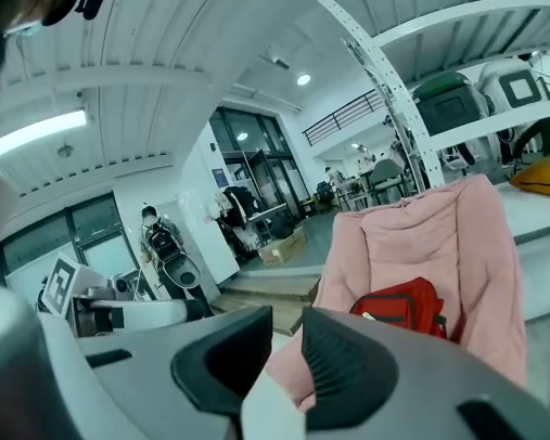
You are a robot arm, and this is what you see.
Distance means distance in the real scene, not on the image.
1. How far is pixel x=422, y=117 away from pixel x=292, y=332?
The real-world distance between pixel x=422, y=117 and pixel x=292, y=332 is approximately 5.1 feet.
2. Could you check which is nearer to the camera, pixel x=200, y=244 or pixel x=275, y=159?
Looking at pixel x=200, y=244 and pixel x=275, y=159, the camera sits closer to pixel x=200, y=244.
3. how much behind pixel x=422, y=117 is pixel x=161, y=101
The extra depth of pixel x=161, y=101 over pixel x=422, y=117 is 4.0 feet.
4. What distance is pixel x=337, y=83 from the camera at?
In this image, the depth of pixel x=337, y=83 is roughly 15.0 feet.
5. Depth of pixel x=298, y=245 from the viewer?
From the lens, pixel x=298, y=245 is about 8.2 feet away.
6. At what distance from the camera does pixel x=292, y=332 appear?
Pixel x=292, y=332 appears at a camera distance of 3.9 feet.
